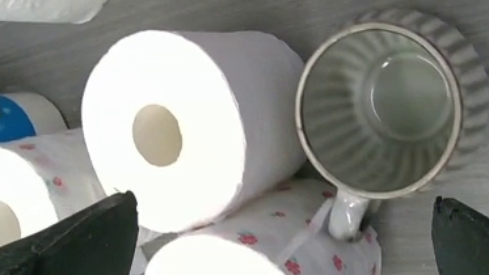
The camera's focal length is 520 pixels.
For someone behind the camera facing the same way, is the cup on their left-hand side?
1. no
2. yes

1

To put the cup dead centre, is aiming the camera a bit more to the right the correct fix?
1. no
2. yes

2

